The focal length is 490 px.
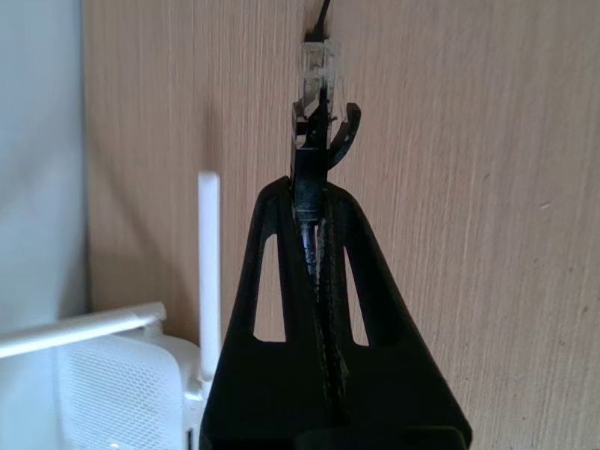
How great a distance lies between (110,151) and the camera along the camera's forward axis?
0.367 metres

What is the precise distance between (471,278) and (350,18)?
0.548 feet

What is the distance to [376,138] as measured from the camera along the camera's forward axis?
29.3 cm

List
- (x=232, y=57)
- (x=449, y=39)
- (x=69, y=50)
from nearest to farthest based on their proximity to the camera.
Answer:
1. (x=449, y=39)
2. (x=232, y=57)
3. (x=69, y=50)

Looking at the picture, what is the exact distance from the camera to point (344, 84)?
0.968ft

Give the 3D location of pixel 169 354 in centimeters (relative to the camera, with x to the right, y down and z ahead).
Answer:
(-9.1, 9.1, 33.8)

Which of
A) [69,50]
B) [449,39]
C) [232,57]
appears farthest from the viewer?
[69,50]

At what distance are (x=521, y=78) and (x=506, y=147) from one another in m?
0.036

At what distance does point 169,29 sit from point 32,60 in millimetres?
101

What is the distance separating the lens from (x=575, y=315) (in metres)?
0.272

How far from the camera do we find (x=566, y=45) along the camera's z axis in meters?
0.253

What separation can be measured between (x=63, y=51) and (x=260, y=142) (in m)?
0.175

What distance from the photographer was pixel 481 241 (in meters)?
0.282

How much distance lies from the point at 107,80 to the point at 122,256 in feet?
0.447

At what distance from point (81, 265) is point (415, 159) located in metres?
0.281

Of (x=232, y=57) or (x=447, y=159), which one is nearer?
(x=447, y=159)

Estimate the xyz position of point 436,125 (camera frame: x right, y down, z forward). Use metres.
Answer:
(0.076, -0.056, 0.281)

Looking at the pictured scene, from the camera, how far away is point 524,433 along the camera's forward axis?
293 millimetres

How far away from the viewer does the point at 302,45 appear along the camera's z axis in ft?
0.983

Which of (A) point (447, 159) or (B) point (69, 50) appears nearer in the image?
(A) point (447, 159)

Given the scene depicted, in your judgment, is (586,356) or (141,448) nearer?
(586,356)

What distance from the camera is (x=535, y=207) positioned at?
0.884 feet

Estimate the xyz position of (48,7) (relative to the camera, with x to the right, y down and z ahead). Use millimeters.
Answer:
(-183, -158, 340)
